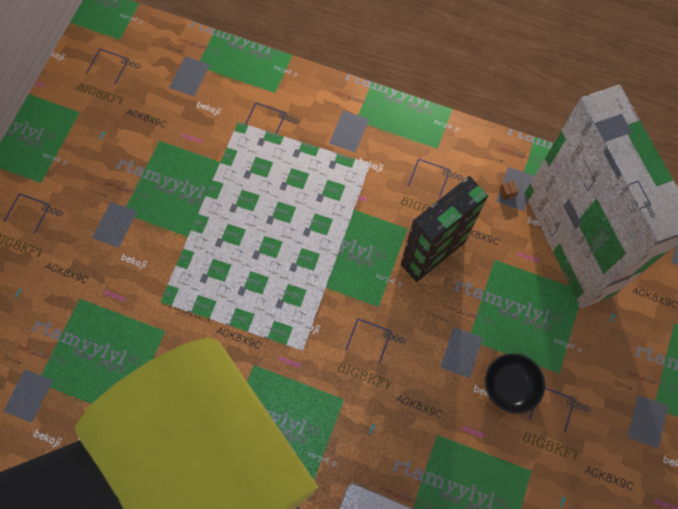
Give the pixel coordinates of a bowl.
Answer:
(514, 383)

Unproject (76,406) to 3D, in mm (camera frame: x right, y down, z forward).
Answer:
(-348, 202, 1056)

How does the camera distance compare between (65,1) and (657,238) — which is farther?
(65,1)

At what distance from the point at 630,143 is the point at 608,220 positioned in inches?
3.98

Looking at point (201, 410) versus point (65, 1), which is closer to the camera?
point (201, 410)

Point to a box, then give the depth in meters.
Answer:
(604, 198), 0.936 meters

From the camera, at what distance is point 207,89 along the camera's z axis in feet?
3.988

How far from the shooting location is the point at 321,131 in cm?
119.5

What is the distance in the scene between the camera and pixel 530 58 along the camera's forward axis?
213.1 cm

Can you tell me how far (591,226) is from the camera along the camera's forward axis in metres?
0.996

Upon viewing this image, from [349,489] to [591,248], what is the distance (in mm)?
436

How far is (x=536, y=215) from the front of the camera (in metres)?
1.154

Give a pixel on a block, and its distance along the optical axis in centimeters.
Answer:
[508,190], 114.9 centimeters

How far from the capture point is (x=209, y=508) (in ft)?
1.309

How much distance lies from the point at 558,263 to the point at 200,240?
511 millimetres

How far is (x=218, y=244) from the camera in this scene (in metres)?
1.133

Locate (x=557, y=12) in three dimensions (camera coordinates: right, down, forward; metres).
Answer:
(0.597, -0.662, 2.180)

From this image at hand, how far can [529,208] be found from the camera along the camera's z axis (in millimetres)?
1160

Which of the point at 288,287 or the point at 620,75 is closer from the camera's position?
the point at 288,287

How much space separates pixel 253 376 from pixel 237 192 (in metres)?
0.270
